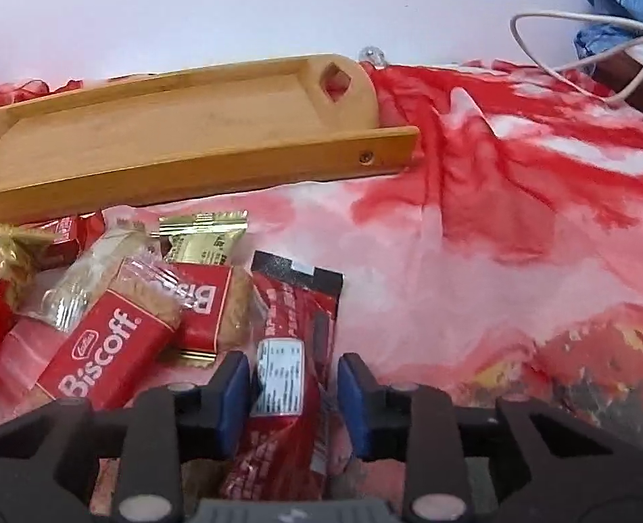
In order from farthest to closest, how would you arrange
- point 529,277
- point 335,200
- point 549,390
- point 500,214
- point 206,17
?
point 206,17 → point 335,200 → point 500,214 → point 529,277 → point 549,390

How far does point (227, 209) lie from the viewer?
0.853 feet

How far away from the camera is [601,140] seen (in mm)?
345

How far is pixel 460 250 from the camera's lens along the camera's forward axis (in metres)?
0.216

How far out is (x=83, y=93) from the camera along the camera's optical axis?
451 mm

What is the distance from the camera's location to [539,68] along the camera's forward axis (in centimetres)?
60.3

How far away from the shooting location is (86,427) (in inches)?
3.11

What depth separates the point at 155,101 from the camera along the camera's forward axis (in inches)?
17.20

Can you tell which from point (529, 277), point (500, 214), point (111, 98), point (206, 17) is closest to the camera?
point (529, 277)

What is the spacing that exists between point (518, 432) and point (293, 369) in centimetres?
6.9

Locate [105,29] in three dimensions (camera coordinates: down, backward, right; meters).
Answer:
(-0.326, -0.610, -0.302)

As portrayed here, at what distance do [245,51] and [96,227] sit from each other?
0.478 metres

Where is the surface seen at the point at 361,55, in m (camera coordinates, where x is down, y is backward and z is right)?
(-0.271, -0.627, 0.055)

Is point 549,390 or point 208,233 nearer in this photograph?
point 549,390

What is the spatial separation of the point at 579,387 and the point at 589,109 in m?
0.378

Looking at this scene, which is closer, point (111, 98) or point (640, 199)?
point (640, 199)

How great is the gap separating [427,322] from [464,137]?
0.573 ft

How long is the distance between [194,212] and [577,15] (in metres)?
0.452

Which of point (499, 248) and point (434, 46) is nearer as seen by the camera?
point (499, 248)

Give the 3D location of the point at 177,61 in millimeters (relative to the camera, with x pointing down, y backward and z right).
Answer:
(-277, -643, -198)

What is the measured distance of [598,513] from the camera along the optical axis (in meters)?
0.052

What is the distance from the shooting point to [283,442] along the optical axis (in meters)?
0.120

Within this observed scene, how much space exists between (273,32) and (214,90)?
0.757ft
